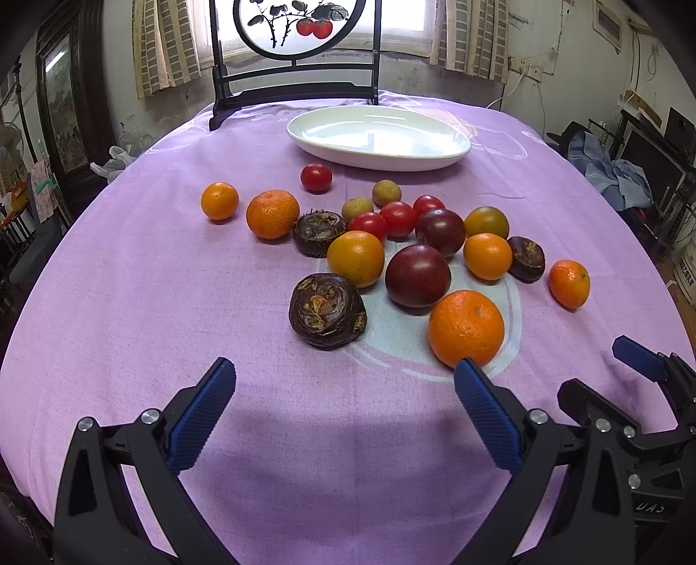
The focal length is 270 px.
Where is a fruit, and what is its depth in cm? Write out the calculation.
Location: (418, 276)
Edges: (392, 301), (441, 254)
Span in the image = sqrt((441 - 392)^2 + (301 - 254)^2) = 68 px
True span ≈ 4.1 cm
Depth = focal length * true span / span in the image = 270 * 4.1 / 68 = 16.3 cm
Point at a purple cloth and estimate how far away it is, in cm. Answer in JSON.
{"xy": [131, 304], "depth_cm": 16.7}
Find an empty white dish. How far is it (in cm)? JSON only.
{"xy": [379, 139], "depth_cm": 34.8}
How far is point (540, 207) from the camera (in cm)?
26.3
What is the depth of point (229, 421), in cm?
12.2
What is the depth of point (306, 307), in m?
0.147
